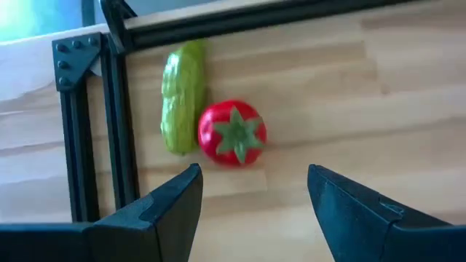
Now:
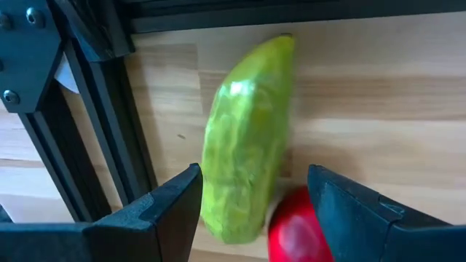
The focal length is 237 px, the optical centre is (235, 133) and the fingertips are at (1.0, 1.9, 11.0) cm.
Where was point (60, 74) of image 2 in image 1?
[94, 67]
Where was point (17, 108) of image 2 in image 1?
[63, 87]
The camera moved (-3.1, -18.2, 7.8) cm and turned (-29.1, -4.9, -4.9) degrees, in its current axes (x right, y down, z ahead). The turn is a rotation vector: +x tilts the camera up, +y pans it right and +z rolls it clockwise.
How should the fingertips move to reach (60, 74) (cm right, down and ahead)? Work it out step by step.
Same point in image 1: (94, 67)
Lens distortion: small
With the camera's turn undone = (94, 67) rotated by (29.1, 4.9, 4.9) degrees = (90, -109)
Shift in y = -109 − 74 = -183 px
Pixels from centre = -109 − 133 = -242 px
Depth = (focal length × move down − pixels from centre × move ahead) / shift = (237 × (-18.2) − (-242) × 7.8) / (-183) = (-4313.4 − (-1887.6)) / (-183) = -2425.8 / (-183) = 13.3 cm
Right of the camera ≈ -10.0 cm
Down from the camera ≈ -3.3 cm
From the fingertips = (right, down, depth) − fingertips = (-10.0, -3.3, 13.3) − (1.0, 1.9, 11.0) = (-11.0, -5.2, 2.3) cm
Is that point where the fingertips would close? no
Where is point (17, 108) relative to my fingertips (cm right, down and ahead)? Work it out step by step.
Same point in image 1: (63, 87)
Lens distortion: small
With the camera's turn undone = (63, 87) rotated by (29.1, 4.9, 4.9) degrees = (60, -77)
Shift in y = -77 − 108 = -185 px
Pixels from centre = -77 − 133 = -210 px
Depth = (focal length × move down − pixels from centre × move ahead) / shift = (237 × (-18.2) − (-210) × 7.8) / (-185) = (-4313.4 − (-1638)) / (-185) = -2675.4 / (-185) = 14.5 cm
Right of the camera ≈ -13.6 cm
Down from the camera ≈ -1.6 cm
From the fingertips = (right, down, depth) − fingertips = (-13.6, -1.6, 14.5) − (1.0, 1.9, 11.0) = (-14.6, -3.5, 3.5) cm
Is that point where the fingertips would close? no
